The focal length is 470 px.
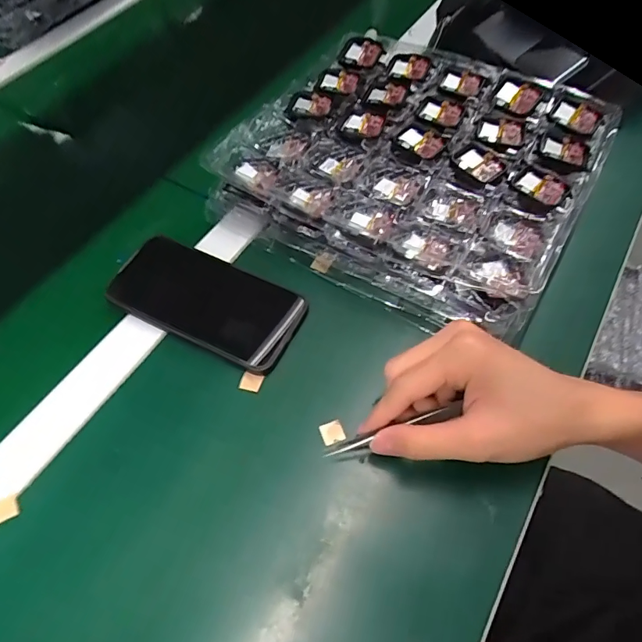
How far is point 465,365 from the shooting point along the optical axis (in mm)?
279

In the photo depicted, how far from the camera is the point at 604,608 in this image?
0.417 metres

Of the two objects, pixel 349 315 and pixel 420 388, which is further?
pixel 349 315

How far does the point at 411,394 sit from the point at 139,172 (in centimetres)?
101.7

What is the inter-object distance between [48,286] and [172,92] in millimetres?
558

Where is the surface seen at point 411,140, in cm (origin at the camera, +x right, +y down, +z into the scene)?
(7.9, -15.8, 41.4)

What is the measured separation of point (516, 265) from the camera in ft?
1.139

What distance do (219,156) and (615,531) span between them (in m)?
0.502

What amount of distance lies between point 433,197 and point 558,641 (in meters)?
0.404

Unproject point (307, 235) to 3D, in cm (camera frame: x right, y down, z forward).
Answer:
(-1.1, -7.1, 39.4)

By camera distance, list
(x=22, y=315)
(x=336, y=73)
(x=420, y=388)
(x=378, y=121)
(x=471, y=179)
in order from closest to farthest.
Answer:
(x=420, y=388)
(x=471, y=179)
(x=378, y=121)
(x=336, y=73)
(x=22, y=315)

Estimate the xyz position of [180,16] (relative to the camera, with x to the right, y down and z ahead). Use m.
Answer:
(-0.264, -0.574, 0.887)

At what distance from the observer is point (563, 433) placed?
0.940ft

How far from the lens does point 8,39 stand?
65.7 cm

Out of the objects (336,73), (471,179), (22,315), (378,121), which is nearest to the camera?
(471,179)

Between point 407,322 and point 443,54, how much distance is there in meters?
0.274

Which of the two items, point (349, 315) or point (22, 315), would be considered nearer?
point (349, 315)

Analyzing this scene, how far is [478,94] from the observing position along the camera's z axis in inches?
17.17

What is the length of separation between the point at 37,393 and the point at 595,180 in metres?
0.823

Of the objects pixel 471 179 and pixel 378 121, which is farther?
pixel 378 121

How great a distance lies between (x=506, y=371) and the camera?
28.2 cm

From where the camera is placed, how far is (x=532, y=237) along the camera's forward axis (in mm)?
363

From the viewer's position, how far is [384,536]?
0.335 meters
